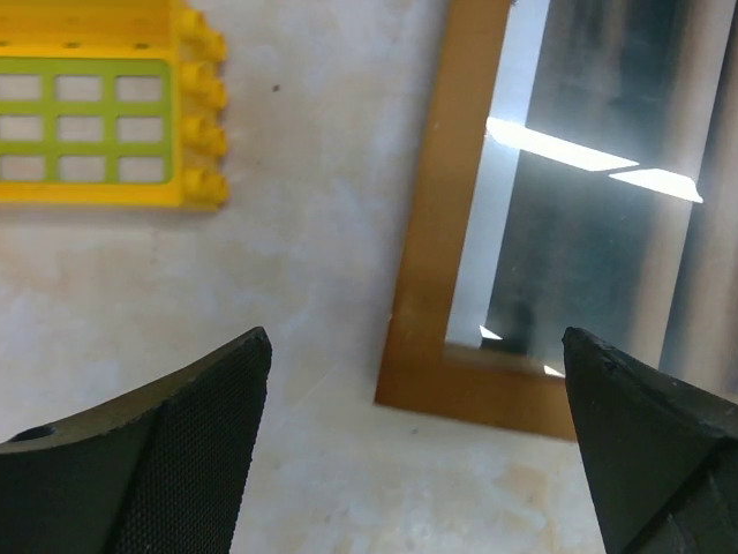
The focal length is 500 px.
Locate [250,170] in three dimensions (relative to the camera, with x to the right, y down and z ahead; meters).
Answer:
(-0.042, -0.038, 0.185)

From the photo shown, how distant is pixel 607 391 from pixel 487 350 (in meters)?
0.065

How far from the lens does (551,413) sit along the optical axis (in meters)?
0.168

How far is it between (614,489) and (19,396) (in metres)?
0.207

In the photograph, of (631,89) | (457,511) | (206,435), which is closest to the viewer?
(206,435)

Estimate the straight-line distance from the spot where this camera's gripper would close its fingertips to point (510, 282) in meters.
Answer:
0.046

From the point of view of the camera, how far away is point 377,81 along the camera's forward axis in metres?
0.179

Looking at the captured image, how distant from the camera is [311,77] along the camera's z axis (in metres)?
0.180

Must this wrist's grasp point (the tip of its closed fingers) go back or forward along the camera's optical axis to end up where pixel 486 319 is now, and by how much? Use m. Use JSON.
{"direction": "forward", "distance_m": 0.025}

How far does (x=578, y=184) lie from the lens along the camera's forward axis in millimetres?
169

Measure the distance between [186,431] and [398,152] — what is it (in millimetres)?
119

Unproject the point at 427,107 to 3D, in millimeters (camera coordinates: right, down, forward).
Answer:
(21, -61, 178)

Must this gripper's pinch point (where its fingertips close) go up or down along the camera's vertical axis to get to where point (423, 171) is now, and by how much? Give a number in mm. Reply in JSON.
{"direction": "up", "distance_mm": 54}

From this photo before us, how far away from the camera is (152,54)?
0.182 m

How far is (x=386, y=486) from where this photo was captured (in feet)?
0.621

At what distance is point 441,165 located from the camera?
0.542 ft

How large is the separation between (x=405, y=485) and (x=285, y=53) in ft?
0.541

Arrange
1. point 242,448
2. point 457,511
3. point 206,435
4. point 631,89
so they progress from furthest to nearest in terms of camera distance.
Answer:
1. point 457,511
2. point 631,89
3. point 242,448
4. point 206,435

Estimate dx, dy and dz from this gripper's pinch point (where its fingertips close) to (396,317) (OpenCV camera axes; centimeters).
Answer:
(-0.5, -0.6, 1.9)

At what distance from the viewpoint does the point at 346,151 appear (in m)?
0.181

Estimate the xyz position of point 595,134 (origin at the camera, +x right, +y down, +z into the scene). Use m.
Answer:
(0.080, -0.050, 0.168)

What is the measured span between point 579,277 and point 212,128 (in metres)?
0.136

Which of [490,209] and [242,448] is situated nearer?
[242,448]

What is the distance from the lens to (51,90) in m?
0.186

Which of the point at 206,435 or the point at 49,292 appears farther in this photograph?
the point at 49,292

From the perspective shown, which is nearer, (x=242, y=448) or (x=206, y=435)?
(x=206, y=435)

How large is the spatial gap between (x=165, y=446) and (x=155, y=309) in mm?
111
